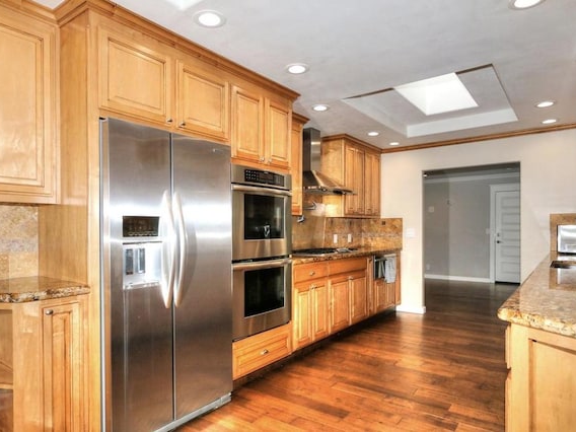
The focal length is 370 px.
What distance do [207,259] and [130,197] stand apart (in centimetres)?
66

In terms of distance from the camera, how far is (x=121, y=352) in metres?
1.95

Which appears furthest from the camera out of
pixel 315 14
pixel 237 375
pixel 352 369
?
pixel 352 369

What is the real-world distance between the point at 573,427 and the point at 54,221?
2.56m

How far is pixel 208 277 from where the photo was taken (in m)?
2.44

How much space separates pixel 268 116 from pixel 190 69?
83 centimetres

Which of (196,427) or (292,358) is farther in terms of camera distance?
(292,358)

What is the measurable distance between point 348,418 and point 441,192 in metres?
7.65

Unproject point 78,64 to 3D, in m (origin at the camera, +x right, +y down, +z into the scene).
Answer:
(-1.13, -0.82, 1.98)

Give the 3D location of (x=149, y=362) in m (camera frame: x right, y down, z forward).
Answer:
(-0.78, 0.83, 2.08)

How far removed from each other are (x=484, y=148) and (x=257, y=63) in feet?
11.9

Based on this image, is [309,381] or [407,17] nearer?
[407,17]

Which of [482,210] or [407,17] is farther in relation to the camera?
[482,210]

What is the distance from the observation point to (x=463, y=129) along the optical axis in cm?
456

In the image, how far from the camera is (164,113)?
89.5 inches

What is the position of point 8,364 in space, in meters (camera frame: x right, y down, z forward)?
(-1.43, 0.76, 1.87)

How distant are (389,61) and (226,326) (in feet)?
7.20

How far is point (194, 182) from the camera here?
236cm

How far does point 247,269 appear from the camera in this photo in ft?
9.12

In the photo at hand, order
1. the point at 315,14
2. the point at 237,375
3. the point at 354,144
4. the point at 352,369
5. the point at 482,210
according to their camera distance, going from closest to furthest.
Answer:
the point at 315,14, the point at 237,375, the point at 352,369, the point at 354,144, the point at 482,210

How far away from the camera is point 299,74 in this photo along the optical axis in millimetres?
2893

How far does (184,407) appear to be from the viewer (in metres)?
2.29

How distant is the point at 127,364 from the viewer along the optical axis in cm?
198
